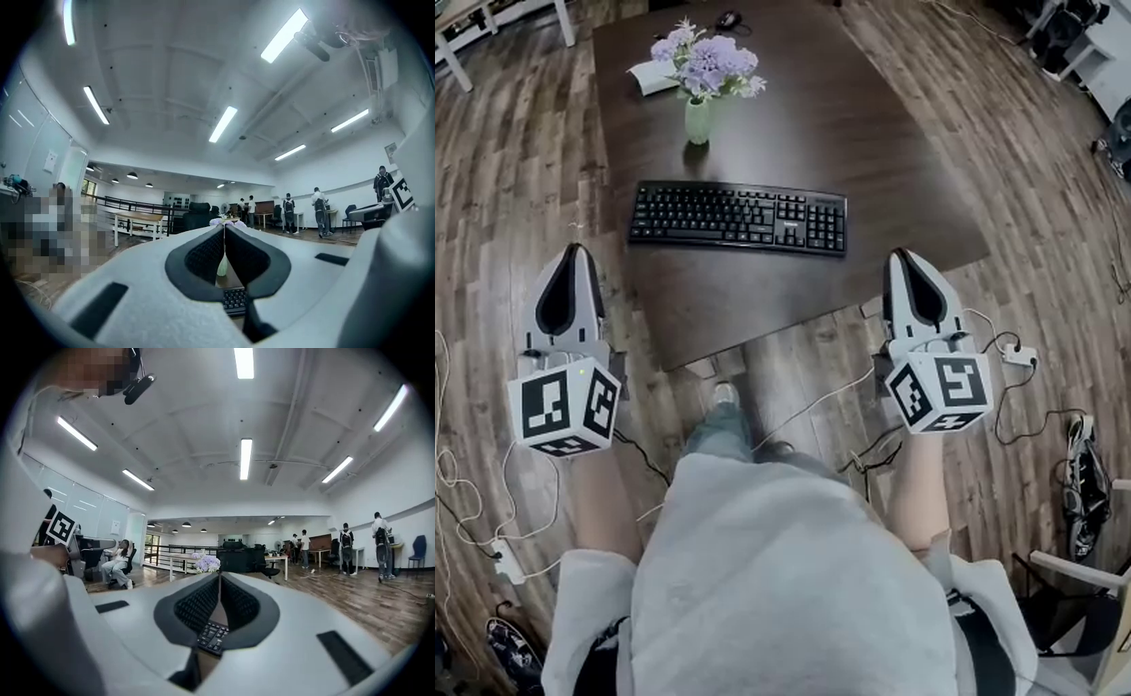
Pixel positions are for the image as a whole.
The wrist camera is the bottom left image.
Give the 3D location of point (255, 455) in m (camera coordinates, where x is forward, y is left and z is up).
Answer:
(2.444, -0.988, 1.810)

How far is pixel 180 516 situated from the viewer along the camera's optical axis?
11.983 ft

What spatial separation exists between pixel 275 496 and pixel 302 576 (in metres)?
2.773

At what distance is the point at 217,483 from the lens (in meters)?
3.709

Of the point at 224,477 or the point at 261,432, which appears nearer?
the point at 261,432

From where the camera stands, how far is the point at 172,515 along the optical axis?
3717 mm

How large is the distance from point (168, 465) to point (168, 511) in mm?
1707

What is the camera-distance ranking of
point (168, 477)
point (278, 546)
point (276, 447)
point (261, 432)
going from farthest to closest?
1. point (278, 546)
2. point (168, 477)
3. point (276, 447)
4. point (261, 432)

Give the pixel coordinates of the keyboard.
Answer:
[211, 637]

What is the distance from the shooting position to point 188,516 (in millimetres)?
3598

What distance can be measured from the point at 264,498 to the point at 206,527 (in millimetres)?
2875

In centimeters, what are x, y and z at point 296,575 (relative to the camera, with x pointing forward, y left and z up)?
(262.0, -247.3, -173.1)

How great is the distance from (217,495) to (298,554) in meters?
4.489

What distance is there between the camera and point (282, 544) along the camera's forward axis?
170.97 inches

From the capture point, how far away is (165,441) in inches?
82.40

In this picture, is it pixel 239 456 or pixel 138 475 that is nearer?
pixel 239 456

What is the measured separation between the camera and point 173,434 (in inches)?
75.30

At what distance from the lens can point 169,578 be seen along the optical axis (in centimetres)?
258.4
